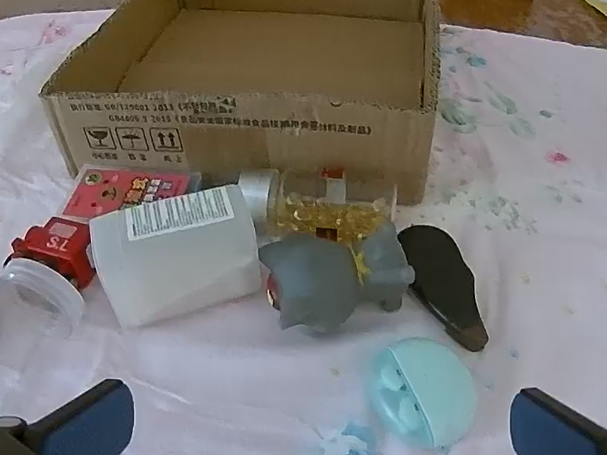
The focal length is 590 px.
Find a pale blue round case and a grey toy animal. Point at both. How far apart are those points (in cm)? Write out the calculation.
Pale blue round case: pixel (425, 391), depth ≈ 27.3 cm
Grey toy animal: pixel (335, 280), depth ≈ 29.6 cm
Gap across the image ≈ 6.8 cm
Depth gap = 29.6 - 27.3 = 2.3 cm
Distance = sqrt(gap across the image^2 + depth gap^2) = sqrt(6.8^2 + 2.3^2) = 7.2 cm
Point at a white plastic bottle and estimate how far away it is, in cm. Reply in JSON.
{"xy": [178, 256], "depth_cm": 28.5}
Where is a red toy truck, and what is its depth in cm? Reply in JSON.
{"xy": [53, 248], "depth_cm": 32.1}
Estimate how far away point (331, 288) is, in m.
0.29
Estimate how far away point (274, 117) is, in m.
0.33
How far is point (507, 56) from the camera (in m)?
0.50
